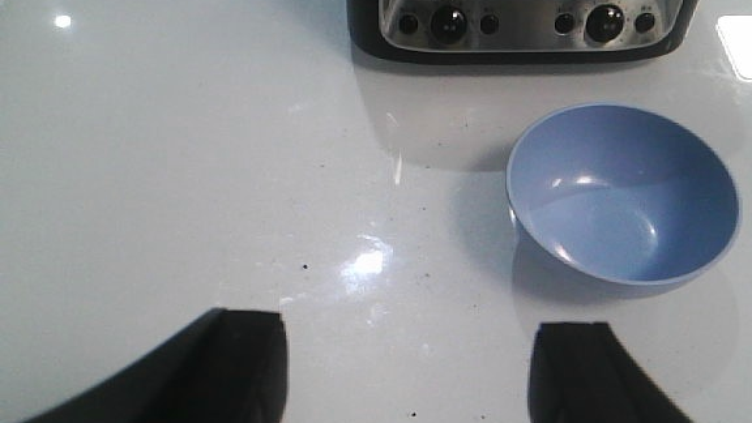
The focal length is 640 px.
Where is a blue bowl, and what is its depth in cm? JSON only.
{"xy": [626, 196], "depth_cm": 43.3}
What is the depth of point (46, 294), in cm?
39.7
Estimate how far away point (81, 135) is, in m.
0.474
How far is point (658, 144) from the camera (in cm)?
41.9
